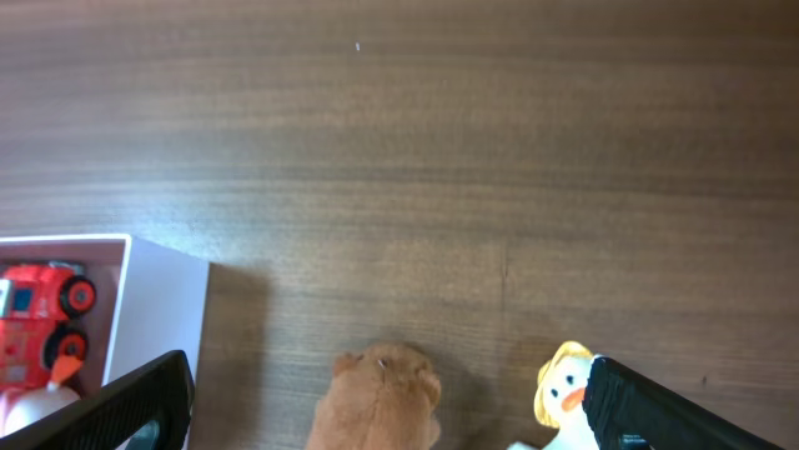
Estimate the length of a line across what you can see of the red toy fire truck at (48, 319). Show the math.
Actual size: about 8.7 cm
Opposite edges: (48, 264), (48, 379)
Size in pixels = 379 - 264 = 115 px
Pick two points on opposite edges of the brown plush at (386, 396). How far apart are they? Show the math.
Actual size: about 6.9 cm
Opposite edges: (325, 396), (438, 396)
Size in pixels = 438 - 325 = 113 px
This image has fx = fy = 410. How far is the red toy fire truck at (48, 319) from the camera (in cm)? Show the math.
Depth = focal length * actual size / size in pixels = 410 * 8.7 / 115 = 31.0 cm
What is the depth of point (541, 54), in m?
0.360
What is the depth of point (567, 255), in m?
0.307
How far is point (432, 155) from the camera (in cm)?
34.5
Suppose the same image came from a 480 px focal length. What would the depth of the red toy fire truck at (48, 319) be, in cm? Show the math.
Depth = focal length * actual size / size in pixels = 480 * 8.7 / 115 = 36.3 cm
